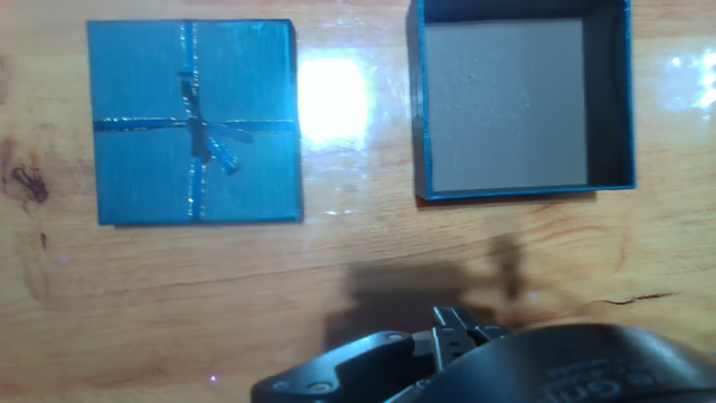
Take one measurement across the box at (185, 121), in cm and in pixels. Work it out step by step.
Physical span ~ 15.0 cm
Edges: (94, 124), (297, 118)
Span in the image = sqrt((297 - 94)**2 + (124 - 118)**2) = 203 px
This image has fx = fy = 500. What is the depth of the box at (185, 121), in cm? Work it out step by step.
Distance = focal length * physical span / span in the image = 500 * 15.0 / 203 = 36.9 cm
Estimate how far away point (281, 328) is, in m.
0.423
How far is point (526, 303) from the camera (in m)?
0.428
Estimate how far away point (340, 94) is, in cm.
41.5
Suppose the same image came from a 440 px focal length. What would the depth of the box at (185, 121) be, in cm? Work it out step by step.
Distance = focal length * physical span / span in the image = 440 * 15.0 / 203 = 32.5 cm
